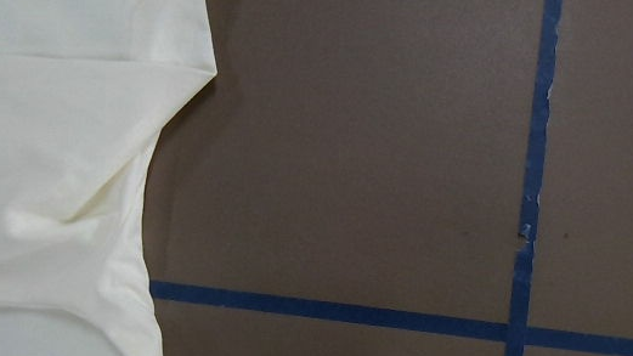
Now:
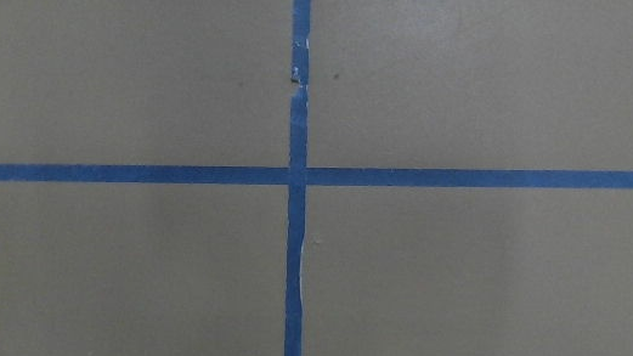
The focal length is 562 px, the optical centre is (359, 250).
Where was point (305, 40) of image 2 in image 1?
[536, 195]
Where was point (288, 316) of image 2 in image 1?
out of view
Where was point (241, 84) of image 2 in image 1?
[466, 233]
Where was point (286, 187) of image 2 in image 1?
[503, 345]
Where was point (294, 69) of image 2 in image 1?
[525, 226]
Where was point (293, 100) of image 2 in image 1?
[518, 255]
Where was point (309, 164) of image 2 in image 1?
[529, 323]
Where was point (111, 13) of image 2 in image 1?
[340, 148]
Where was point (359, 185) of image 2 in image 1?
[579, 350]
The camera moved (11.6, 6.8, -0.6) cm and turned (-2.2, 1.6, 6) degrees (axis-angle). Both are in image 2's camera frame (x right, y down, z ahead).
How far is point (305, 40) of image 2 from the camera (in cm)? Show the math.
Same point in image 1: (536, 195)
Lens distortion: small
With the camera's turn undone = (536, 195) rotated by (2.2, -1.6, -6) degrees = (512, 156)
Shift in x = 512 - 305 = 207 px
Pixels from centre = 512 - 359 = 153 px
Depth = (focal length · move right - pixels from centre · move ahead) / shift = (562 · 11.6 - 153 · (-0.6)) / 207 = (6519.2 - (-91.8)) / 207 = 6611 / 207 = 31.9 cm
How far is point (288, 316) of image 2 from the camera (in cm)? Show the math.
Same point in image 1: out of view, so can't triangulate
Estimated depth ≈ 31.7 cm
